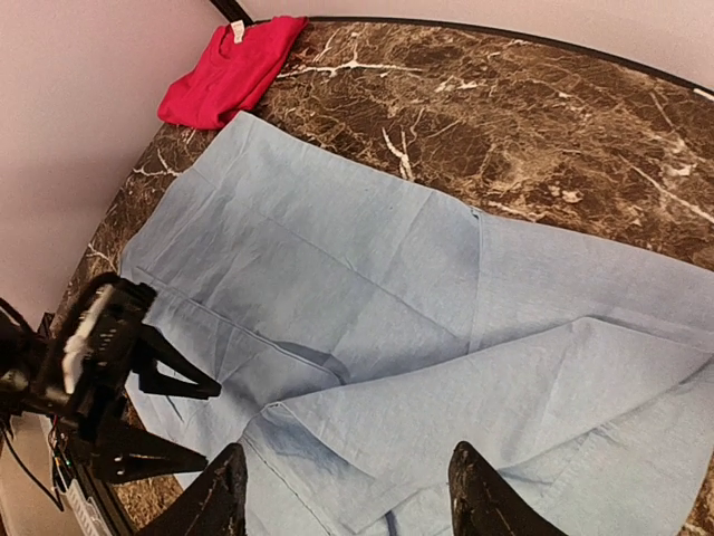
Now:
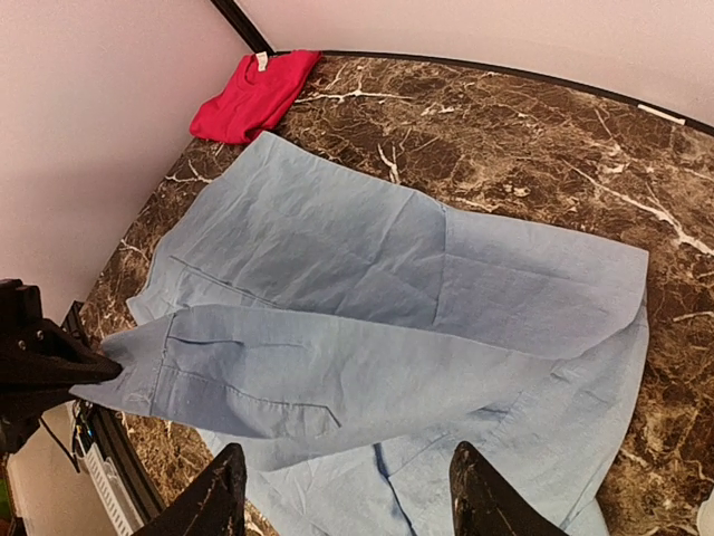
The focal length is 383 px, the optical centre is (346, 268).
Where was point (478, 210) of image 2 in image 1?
[518, 219]
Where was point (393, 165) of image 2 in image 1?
[403, 156]
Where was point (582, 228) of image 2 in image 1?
[649, 247]
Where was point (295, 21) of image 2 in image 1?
out of view
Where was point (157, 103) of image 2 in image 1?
[121, 86]
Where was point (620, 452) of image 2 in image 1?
[683, 527]
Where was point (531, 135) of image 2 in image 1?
[578, 122]
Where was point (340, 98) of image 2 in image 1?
[332, 71]
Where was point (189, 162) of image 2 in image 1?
[158, 152]
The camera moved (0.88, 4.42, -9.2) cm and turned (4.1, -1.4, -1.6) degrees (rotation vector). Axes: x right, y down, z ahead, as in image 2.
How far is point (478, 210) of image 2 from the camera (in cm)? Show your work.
Same point in image 1: (518, 219)
Lens distortion: too large to triangulate
Depth ≈ 36.5 cm
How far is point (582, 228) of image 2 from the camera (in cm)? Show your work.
Same point in image 1: (649, 247)
Lens distortion: too large to triangulate
Depth ≈ 30.5 cm
